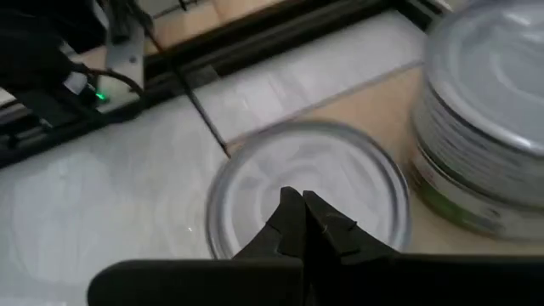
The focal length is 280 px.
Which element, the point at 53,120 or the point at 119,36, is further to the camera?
the point at 119,36

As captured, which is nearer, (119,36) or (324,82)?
(324,82)

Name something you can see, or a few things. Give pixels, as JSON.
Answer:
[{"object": "grey-topped can", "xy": [314, 183]}]

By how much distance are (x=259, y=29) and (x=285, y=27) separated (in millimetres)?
33

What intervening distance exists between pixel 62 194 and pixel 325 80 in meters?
0.291

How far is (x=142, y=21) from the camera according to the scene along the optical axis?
351mm

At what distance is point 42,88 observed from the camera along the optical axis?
0.246 meters

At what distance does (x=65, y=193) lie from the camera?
0.273 m

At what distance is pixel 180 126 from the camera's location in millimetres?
287

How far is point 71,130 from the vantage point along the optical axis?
1.005 ft

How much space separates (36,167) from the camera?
30.3 cm

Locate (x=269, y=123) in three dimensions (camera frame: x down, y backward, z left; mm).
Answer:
(-29, -264, 5)

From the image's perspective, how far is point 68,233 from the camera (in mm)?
247

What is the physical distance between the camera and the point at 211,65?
0.321m

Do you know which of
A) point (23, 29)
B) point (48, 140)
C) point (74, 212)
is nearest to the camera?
point (23, 29)

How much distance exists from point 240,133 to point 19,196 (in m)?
0.244

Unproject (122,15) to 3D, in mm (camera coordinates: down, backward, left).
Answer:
(-170, -334, 187)

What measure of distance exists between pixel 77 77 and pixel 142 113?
0.068 metres
